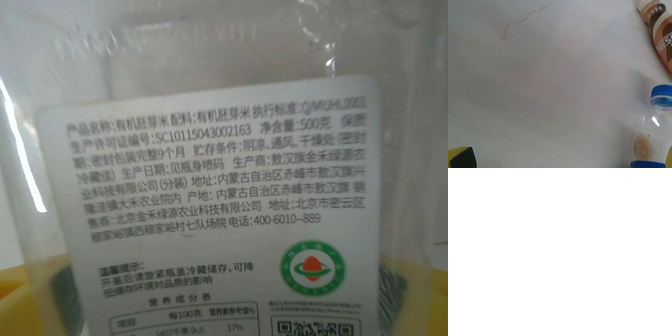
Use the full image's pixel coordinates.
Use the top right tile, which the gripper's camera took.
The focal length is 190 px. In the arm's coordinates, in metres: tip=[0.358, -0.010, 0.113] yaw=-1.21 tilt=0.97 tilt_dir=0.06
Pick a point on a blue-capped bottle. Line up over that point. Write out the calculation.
Blue-capped bottle: at (660, 134)
Where the gripper would land: (528, 167)
Error right in the picture ≈ 0.134 m
Error up in the picture ≈ 0.033 m
Picture right, in the arm's axes = (cos(yaw), sin(yaw)) = (cos(-1.21), sin(-1.21)) = (0.353, -0.936)
Picture up, in the arm's axes = (-sin(yaw), cos(yaw)) = (0.936, 0.353)
Move = error right × picture right + error up × picture up = 0.134 × (0.353, -0.936) + 0.033 × (0.936, 0.353) = (0.078, -0.114) m
Goal = tip + move = (0.358, -0.010) + (0.078, -0.114) = (0.436, -0.124) m
Length of the move = √(0.078² + (-0.114)²) = 0.138 m
Lined up already (within 0.02 m)? 0.138 ≥ 0.02, so no
